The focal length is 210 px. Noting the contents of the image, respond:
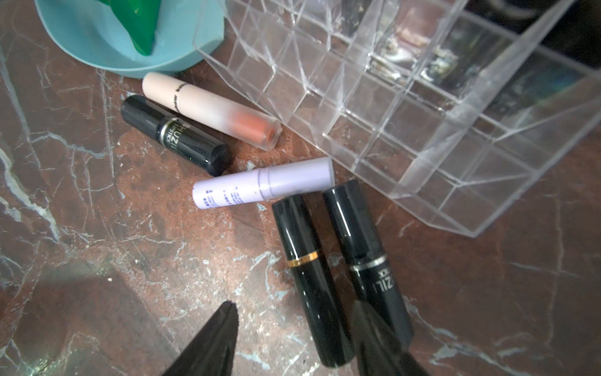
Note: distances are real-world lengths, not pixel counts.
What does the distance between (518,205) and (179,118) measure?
0.191 metres

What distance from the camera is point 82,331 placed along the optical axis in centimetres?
15.3

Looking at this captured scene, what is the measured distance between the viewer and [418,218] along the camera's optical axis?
0.113m

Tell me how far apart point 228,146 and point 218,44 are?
65 millimetres

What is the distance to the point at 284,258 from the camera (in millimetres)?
126

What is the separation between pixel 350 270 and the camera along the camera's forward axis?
0.341ft

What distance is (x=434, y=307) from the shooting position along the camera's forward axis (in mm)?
109

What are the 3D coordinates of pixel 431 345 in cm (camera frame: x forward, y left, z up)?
(10.8, -7.1, -7.4)

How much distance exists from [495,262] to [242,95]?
0.165 m

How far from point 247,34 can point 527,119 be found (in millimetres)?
162

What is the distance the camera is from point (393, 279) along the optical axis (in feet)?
0.327

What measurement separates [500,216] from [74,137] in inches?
11.36

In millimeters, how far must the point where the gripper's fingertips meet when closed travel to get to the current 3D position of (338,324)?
25

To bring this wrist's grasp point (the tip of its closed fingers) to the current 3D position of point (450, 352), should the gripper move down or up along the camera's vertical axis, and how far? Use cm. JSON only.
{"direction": "down", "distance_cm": 2.6}

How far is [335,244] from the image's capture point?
0.121 meters

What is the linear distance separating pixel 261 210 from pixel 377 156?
0.073 m

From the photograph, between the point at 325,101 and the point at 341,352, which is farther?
the point at 325,101

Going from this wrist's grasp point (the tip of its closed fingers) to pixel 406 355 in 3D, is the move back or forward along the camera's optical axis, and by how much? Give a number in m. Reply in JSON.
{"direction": "back", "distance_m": 0.031}

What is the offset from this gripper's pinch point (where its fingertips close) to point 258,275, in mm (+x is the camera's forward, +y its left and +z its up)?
(33, 22, 2)

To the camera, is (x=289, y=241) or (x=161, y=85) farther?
(x=161, y=85)

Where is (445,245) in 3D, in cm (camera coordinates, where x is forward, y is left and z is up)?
(11.0, -7.9, -2.7)

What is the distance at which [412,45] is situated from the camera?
0.093 m

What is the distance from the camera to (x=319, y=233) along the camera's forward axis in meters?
0.123

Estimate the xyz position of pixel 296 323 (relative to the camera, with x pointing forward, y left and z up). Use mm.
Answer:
(122, -2, -72)

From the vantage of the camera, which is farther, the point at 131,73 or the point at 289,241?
the point at 131,73
